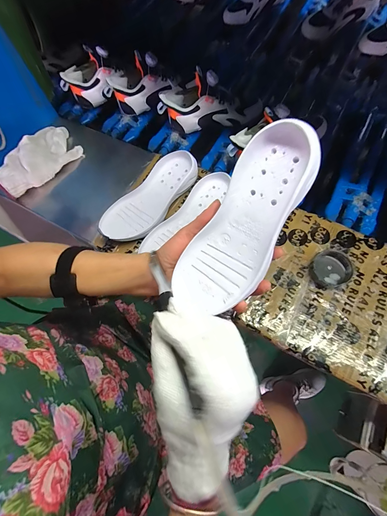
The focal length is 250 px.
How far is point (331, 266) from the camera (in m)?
0.401
